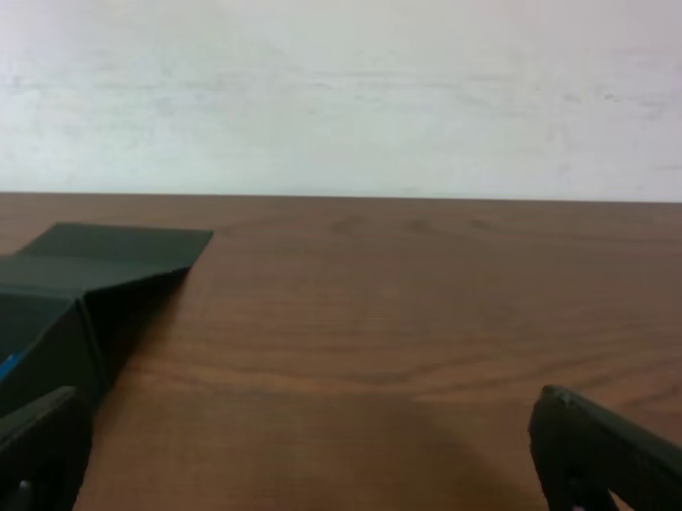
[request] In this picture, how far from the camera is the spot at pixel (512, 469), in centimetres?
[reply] It's 27.7 centimetres away.
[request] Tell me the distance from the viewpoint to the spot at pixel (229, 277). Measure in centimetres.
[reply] The camera is 44.2 centimetres from the spot at pixel (229, 277).
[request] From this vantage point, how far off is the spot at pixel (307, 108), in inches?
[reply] About 22.3 inches.
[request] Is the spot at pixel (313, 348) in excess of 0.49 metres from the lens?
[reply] no
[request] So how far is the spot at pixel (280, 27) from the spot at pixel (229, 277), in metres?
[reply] Somewhere around 0.299 metres.
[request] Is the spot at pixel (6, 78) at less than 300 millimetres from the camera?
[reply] no
